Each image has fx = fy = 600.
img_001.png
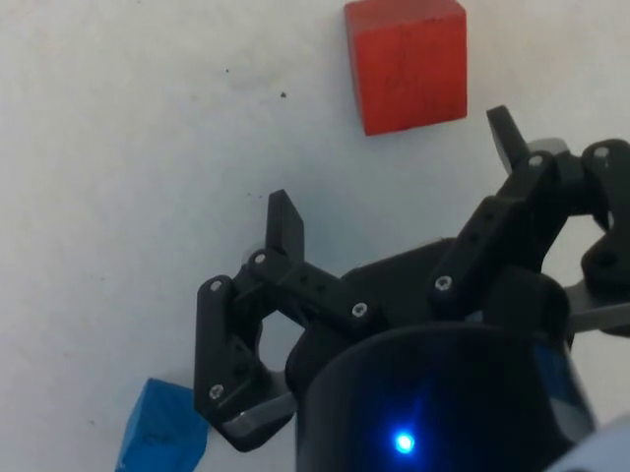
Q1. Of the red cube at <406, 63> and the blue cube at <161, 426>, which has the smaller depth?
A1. The red cube.

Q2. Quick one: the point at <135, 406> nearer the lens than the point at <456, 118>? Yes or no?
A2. No.

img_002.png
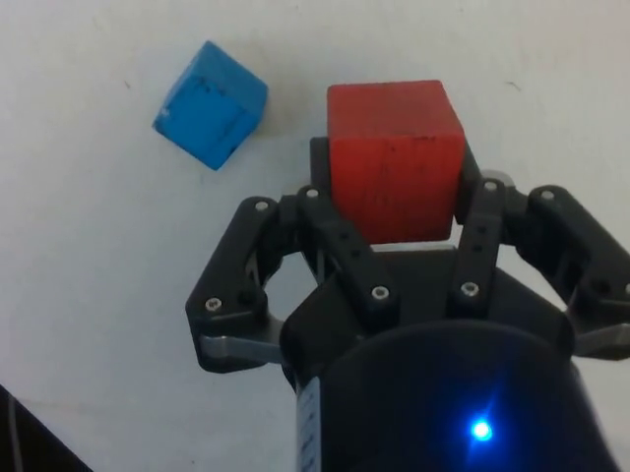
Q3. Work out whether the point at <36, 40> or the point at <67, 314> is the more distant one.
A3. The point at <67, 314>.

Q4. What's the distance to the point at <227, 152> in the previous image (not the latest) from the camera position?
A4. 33.9 cm.

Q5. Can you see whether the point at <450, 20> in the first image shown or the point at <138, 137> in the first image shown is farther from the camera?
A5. The point at <138, 137> in the first image shown.

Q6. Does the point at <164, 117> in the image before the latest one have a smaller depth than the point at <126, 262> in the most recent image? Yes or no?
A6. Yes.

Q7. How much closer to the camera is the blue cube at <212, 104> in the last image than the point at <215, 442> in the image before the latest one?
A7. 11.7 cm.

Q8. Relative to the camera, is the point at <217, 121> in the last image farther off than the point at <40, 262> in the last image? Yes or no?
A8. No.

